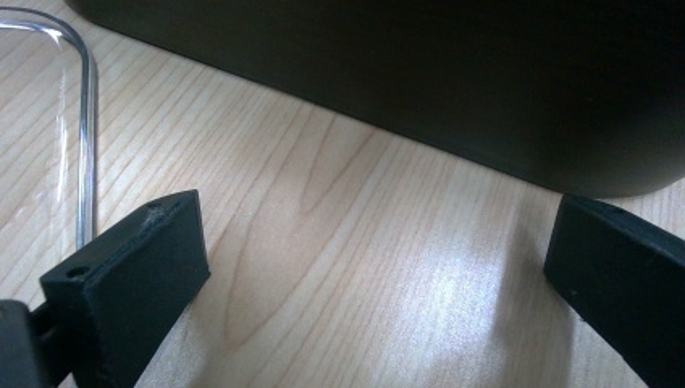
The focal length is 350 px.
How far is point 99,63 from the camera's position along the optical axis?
4.93 inches

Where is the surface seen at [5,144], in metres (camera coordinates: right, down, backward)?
(-0.107, -0.016, -0.110)

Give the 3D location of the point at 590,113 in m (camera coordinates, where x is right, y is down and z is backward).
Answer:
(0.055, -0.018, -0.077)

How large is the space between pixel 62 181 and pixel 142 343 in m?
0.070

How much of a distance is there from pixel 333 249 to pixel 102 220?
0.220 ft

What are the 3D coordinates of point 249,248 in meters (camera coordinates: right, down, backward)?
(-0.026, 0.015, -0.097)

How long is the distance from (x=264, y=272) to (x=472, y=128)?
0.225ft

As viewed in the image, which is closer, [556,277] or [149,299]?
[149,299]

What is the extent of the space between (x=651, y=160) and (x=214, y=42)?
0.125 meters

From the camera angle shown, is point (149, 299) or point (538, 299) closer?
point (149, 299)

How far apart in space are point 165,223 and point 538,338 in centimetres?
9.1

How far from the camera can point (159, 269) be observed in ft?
0.221

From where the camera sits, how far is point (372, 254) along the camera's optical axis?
9.6 centimetres

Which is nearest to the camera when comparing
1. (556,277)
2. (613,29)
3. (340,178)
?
(613,29)

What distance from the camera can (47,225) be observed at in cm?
9.9

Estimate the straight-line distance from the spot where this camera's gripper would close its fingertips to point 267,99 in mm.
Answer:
53

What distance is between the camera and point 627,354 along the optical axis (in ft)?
0.216

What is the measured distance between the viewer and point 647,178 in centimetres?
9.1

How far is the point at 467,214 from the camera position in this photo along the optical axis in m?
0.101

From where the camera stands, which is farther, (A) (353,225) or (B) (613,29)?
(A) (353,225)

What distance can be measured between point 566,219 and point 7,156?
0.158 m

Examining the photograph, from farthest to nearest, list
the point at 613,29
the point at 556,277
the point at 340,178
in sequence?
the point at 340,178, the point at 556,277, the point at 613,29

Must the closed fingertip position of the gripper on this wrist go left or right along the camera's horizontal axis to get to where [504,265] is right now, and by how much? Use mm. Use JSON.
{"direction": "right", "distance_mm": 35}

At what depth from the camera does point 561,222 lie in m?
0.078

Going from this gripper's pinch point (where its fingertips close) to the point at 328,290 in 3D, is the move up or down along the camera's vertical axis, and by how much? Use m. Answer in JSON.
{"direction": "down", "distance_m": 0.018}

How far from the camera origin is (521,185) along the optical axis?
105 mm

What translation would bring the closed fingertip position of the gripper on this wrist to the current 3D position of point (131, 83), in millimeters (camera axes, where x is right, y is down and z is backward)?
(-83, -46, -8)
